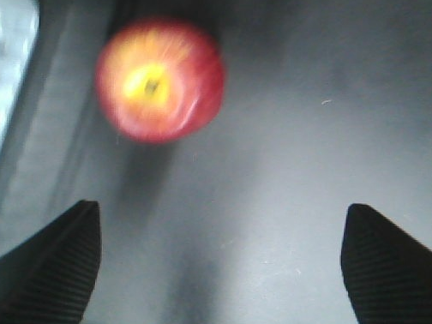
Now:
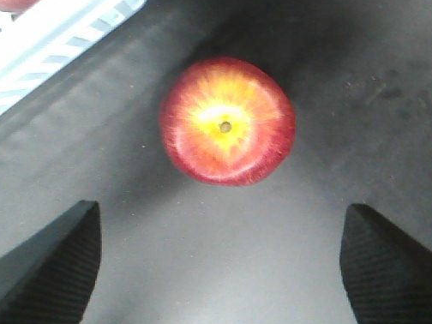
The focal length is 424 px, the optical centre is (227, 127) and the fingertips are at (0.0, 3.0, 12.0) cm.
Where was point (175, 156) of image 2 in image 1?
[128, 134]
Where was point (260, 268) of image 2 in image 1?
[273, 181]
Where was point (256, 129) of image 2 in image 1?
[179, 71]
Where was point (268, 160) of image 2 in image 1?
[205, 90]
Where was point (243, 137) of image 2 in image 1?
[173, 84]
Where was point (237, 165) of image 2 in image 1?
[182, 111]
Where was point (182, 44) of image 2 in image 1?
[94, 35]
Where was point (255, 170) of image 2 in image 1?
[199, 105]
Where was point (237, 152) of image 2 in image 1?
[176, 99]
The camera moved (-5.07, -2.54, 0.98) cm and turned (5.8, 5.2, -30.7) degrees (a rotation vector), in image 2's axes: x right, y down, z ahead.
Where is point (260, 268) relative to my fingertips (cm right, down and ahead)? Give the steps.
Same point in image 1: (273, 181)
Lens distortion: small
Corrected for the turn = (273, 181) rotated by (-5.8, -5.2, 30.7) degrees = (191, 229)
Disparity in x = 191 − 260 = -69 px
Pixels from centre = 191 − 227 = -36 px
Depth = (focal length × move right − pixels from centre × move ahead) ÷ disparity = (424 × (-5.07) − (-36) × 0.98) ÷ (-69) = (-2149.68 − (-35.28)) ÷ (-69) = -2114.4 ÷ (-69) = 30.6 cm
Right of the camera = (x − centre x) × depth ÷ focal length = (260 − 227) × 30.6 ÷ 424 = 2.4 cm
Down from the camera = (y − centre y) × depth ÷ focal length = (268 − 127) × 30.6 ÷ 424 = 10.2 cm
Offset = (right, down, depth) − fingertips = (2.4, 10.2, 30.6) − (0.0, 3.0, 12.0) = (2.4, 7.2, 18.6) cm
Between the fingers? no
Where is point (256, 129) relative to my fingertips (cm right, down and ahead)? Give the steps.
Same point in image 1: (179, 71)
Lens distortion: small
Corrected for the turn = (179, 71) rotated by (-5.8, -5.2, 30.7) degrees = (166, 85)
Disparity in x = 166 − 256 = -90 px
Pixels from centre = 166 − 227 = -61 px
Depth = (focal length × move right − pixels from centre × move ahead) ÷ disparity = (424 × (-5.07) − (-61) × 0.98) ÷ (-90) = (-2149.68 − (-59.78)) ÷ (-90) = -2089.9 ÷ (-90) = 23.2 cm
Right of the camera = (x − centre x) × depth ÷ focal length = (256 − 227) × 23.2 ÷ 424 = 1.6 cm
Down from the camera = (y − centre y) × depth ÷ focal length = (129 − 127) × 23.2 ÷ 424 = 0.1 cm
Offset = (right, down, depth) − fingertips = (1.6, 0.1, 23.2) − (0.0, 3.0, 12.0) = (1.6, -2.9, 11.2) cm
Between the fingers? no
